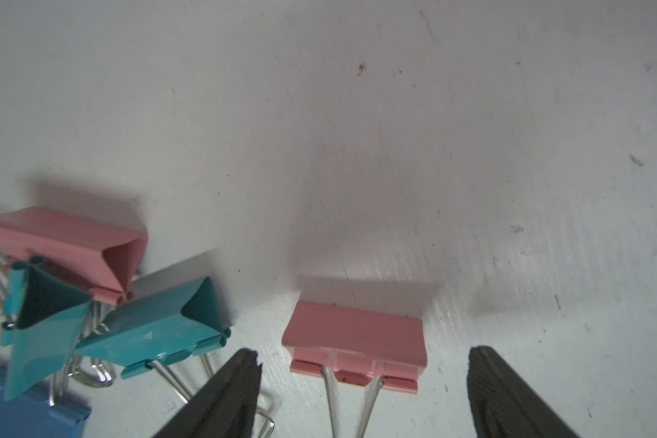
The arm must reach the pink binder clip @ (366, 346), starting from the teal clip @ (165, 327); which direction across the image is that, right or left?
right

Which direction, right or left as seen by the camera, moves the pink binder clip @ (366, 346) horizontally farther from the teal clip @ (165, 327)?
right

